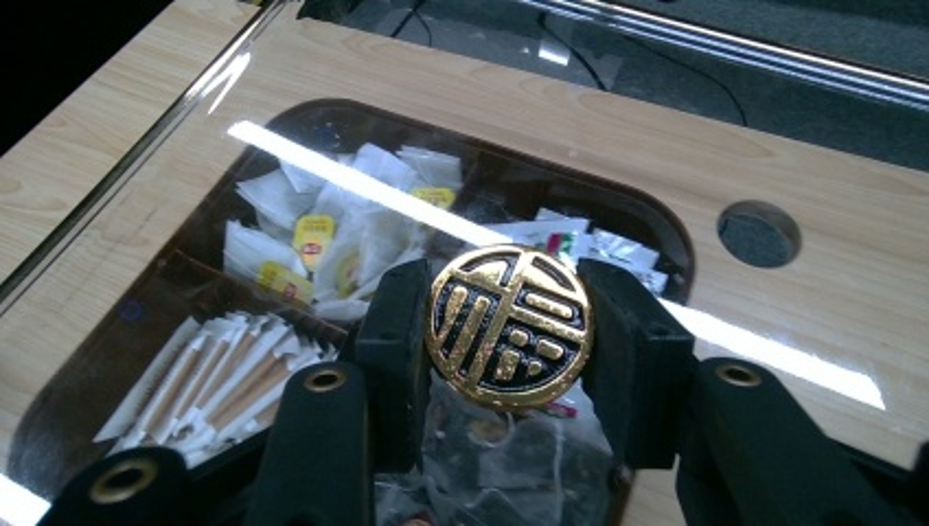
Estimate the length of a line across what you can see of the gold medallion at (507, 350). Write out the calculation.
Real size ≈ 3.1 cm
Edge pixels: (500, 409), (520, 246)
Size in pixels = sqrt((520 - 500)^2 + (409 - 246)^2) = 164 px
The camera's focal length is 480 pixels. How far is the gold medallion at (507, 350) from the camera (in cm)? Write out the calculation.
Depth = focal length * real size / size in pixels = 480 * 3.1 / 164 = 9.1 cm
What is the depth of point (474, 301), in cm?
9.1
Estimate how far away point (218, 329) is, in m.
0.260
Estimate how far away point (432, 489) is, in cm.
20.5
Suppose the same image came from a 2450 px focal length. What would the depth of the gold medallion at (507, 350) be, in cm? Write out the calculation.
Depth = focal length * real size / size in pixels = 2450 * 3.1 / 164 = 46.3 cm
